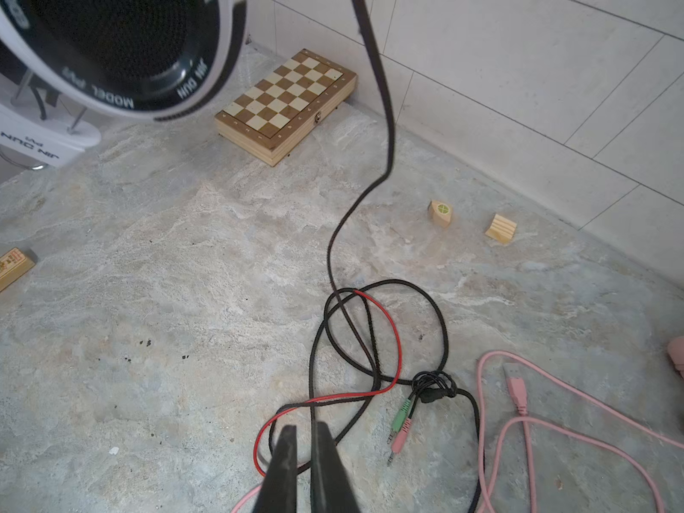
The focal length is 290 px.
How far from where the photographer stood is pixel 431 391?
0.315 metres

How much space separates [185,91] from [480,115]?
0.475 metres

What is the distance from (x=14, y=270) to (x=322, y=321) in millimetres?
387

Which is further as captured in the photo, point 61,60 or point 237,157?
point 237,157

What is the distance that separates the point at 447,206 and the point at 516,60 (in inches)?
7.28

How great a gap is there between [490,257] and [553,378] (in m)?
0.150

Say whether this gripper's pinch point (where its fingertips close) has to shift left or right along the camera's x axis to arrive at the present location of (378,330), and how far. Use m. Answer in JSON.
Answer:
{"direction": "right", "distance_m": 0.055}

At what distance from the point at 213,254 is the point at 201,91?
27.6cm

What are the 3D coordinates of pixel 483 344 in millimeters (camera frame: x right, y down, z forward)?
(165, 101, 366)

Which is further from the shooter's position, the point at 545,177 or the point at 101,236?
the point at 545,177

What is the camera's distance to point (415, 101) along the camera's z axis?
1.737ft

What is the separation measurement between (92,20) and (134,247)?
1.078 feet

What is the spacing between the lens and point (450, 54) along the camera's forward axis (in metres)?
0.460

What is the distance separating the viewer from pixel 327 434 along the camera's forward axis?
8.4 cm

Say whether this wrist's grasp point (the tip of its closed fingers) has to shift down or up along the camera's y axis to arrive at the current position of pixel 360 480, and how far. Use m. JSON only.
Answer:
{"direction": "down", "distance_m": 0.150}

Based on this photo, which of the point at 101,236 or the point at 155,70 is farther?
the point at 101,236

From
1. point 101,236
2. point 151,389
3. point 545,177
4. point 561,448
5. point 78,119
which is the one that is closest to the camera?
point 78,119

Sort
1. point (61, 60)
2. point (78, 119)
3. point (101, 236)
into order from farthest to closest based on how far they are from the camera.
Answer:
point (101, 236) → point (78, 119) → point (61, 60)

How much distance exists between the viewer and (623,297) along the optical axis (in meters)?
0.427

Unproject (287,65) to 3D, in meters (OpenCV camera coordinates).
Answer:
(-0.104, -0.324, 0.538)

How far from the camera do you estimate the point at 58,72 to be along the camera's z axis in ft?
0.322

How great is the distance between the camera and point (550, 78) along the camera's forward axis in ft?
1.368

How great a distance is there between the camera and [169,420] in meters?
0.270

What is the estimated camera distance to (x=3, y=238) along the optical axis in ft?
1.091

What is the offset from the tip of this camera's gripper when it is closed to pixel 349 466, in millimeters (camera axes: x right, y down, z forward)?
(21, 141, 190)

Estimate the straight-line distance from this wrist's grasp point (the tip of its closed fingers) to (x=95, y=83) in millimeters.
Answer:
148

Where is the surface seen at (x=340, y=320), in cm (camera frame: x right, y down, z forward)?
(-0.5, 7.5, 35.2)
